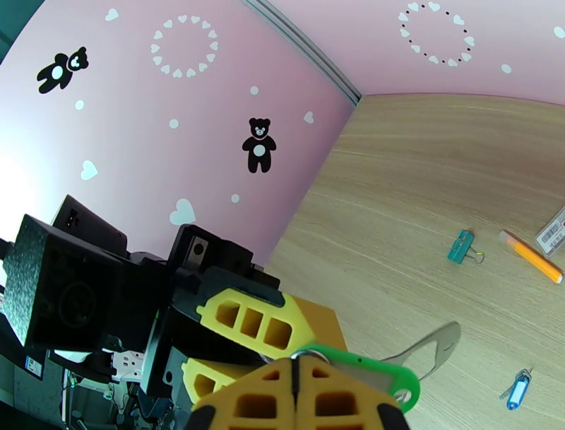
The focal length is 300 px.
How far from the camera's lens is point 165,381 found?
4.76 inches

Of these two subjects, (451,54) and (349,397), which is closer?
(349,397)

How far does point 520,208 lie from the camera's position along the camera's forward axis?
36.4 cm

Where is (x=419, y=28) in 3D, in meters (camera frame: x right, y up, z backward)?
(0.270, 0.412, -0.478)

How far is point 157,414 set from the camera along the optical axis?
0.76 m

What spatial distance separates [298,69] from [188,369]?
33.62 inches

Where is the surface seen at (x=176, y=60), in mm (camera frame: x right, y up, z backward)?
(-292, 406, -616)

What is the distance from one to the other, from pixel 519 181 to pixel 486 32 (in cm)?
28.5

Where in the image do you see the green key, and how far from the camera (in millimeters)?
(385,378), 92 millimeters

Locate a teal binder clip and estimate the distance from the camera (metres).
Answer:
(461, 246), 0.413 metres

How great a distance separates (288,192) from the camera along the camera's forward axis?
33.81 inches

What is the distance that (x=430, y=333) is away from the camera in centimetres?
39.6

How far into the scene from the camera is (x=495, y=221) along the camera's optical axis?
0.39 metres

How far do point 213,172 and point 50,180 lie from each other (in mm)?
440

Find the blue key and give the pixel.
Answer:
(518, 391)

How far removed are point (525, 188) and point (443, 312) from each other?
0.816 ft

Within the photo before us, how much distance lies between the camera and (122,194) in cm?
62.6

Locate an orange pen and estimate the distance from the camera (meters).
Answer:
[533,257], 0.309 meters

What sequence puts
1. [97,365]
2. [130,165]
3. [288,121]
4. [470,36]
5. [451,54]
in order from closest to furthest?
[97,365], [470,36], [451,54], [130,165], [288,121]

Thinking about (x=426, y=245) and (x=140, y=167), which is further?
(x=140, y=167)

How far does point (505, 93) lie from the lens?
1.490 ft
